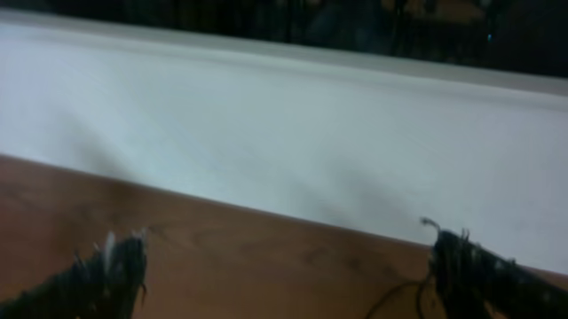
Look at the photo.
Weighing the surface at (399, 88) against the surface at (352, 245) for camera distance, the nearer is the surface at (399, 88).
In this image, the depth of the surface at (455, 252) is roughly 7.9 centimetres.
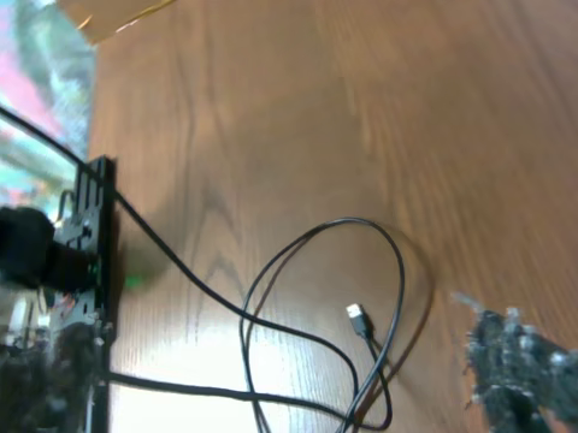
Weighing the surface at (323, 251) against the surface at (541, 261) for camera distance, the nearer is the surface at (541, 261).
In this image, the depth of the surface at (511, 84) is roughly 45.6 centimetres.
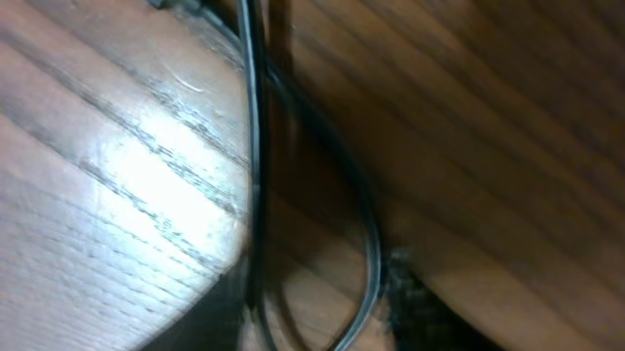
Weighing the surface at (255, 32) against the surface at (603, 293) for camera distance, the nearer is the surface at (255, 32).
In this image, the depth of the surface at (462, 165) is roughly 8.4 centimetres.
